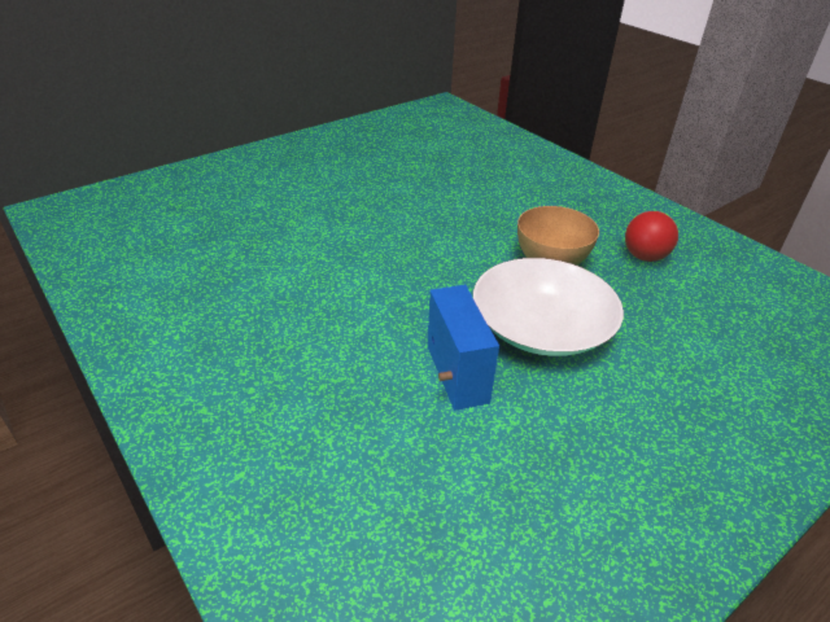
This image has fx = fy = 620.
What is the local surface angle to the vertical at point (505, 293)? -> 53°.
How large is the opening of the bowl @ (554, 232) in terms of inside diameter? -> 101 mm.
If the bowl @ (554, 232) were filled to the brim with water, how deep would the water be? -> 48 mm.
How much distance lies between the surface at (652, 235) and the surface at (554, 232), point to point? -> 128 mm.
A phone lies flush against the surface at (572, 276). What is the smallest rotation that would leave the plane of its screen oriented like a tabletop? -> 55°.
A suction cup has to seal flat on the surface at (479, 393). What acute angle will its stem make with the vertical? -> 90°.
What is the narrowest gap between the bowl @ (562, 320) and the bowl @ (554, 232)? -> 6 mm.
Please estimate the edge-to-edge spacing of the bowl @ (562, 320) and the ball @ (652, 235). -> 105 mm.
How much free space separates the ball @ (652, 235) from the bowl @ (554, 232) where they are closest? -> 47 mm.
